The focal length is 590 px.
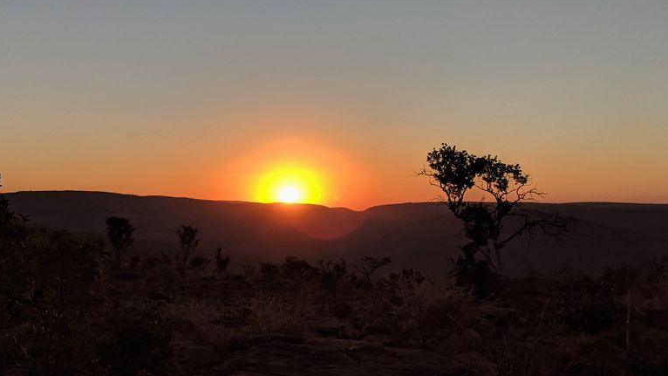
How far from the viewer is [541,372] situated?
864cm

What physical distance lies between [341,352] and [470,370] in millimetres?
2154

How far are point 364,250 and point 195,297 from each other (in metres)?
54.9

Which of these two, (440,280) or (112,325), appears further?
(440,280)

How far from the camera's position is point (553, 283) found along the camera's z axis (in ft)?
66.6

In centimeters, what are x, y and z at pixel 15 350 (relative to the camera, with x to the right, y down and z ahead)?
(-238, 121, 432)

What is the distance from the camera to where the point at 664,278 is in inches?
850

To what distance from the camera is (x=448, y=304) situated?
12134mm

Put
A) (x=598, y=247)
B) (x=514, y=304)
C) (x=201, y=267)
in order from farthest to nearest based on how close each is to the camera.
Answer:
1. (x=598, y=247)
2. (x=201, y=267)
3. (x=514, y=304)

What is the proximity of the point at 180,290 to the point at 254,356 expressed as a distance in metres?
9.49

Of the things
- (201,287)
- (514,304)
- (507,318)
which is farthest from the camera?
(201,287)

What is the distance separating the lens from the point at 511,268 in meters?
53.4

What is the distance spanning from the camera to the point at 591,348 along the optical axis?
9.98 m

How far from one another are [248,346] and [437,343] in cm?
340

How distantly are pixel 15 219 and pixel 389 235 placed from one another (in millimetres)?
70579

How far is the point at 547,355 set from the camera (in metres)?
9.54

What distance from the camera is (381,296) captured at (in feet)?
55.0

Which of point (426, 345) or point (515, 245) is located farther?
point (515, 245)

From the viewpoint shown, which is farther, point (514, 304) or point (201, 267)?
point (201, 267)

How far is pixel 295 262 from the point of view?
25.4m

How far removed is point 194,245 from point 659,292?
15232 mm

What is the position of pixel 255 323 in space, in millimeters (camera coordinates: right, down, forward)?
(-1572, 2693, 11689)

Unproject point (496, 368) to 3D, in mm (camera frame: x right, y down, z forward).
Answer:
(2352, 2618, 8594)
